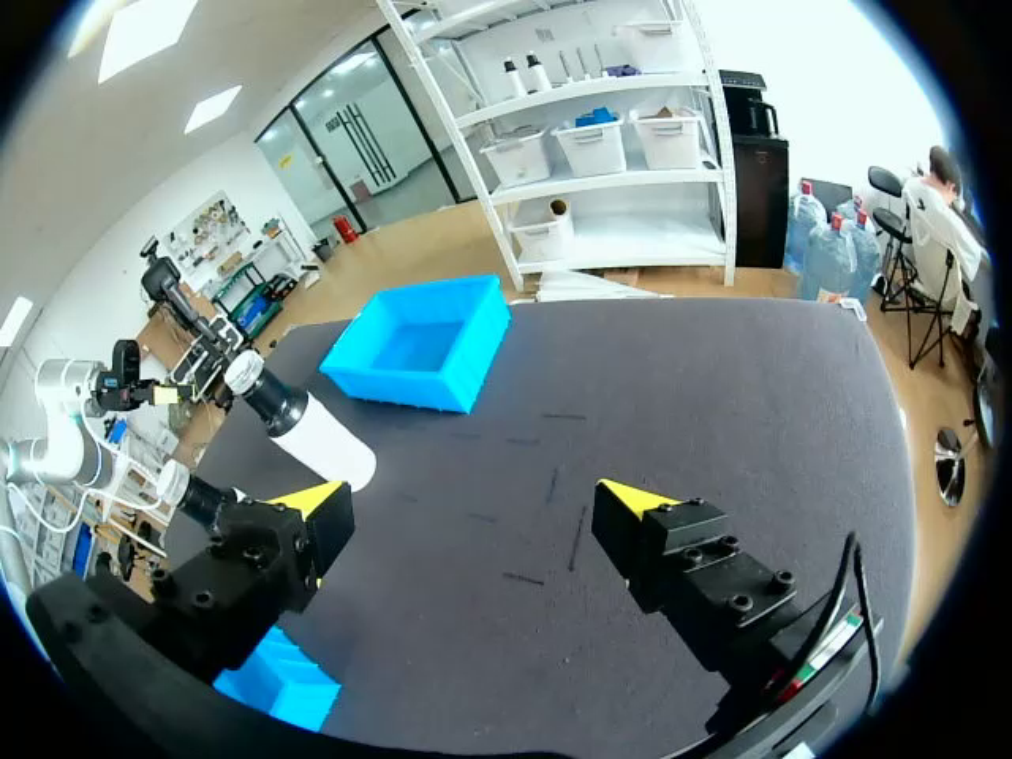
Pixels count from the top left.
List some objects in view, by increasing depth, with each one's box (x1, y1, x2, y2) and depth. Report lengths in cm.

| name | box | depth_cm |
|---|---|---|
| white bottle | [225, 351, 376, 492] | 27.7 |
| blue plastic bin | [319, 275, 511, 413] | 48.3 |
| white storage bin | [629, 109, 702, 169] | 87.2 |
| white storage bin | [552, 119, 626, 177] | 103.3 |
| white metal shelf | [490, 155, 724, 206] | 103.6 |
| white storage bin | [479, 130, 550, 187] | 123.6 |
| white metal shelf | [517, 210, 726, 274] | 131.2 |
| white storage bin | [509, 199, 574, 261] | 146.4 |

